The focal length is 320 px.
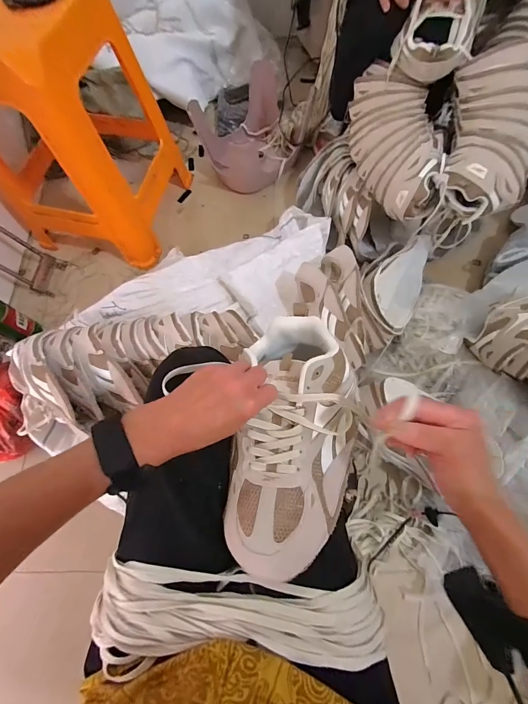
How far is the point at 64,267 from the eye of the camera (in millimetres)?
909

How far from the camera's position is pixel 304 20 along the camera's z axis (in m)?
1.015

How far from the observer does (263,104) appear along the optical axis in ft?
3.222

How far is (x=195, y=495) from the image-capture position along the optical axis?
35.3cm

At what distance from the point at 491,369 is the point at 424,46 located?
2.092ft

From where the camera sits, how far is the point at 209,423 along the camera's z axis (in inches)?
10.36

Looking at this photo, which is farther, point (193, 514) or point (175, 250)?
point (175, 250)

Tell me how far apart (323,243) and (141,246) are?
48.2 cm

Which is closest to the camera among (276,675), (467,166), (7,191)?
(276,675)

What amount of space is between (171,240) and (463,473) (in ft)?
3.189

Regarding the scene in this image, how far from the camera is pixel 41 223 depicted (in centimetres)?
90.5

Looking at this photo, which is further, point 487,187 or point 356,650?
point 487,187

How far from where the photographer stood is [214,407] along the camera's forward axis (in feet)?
0.860

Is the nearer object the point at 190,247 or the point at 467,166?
the point at 467,166

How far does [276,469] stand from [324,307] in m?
0.411

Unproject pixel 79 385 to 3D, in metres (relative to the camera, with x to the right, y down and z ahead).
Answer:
(-0.312, 0.058, 0.545)

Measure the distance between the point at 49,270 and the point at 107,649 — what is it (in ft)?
2.861

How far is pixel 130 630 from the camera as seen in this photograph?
306mm

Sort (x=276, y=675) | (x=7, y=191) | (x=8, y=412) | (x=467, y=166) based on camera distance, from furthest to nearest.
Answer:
(x=7, y=191), (x=8, y=412), (x=467, y=166), (x=276, y=675)

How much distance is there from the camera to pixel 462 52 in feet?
2.045

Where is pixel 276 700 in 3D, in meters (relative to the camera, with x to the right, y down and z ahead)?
(0.011, 0.295, 0.271)

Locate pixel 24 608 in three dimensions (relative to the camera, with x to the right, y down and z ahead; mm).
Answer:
(-497, 533, 664)

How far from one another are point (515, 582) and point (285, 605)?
0.195m
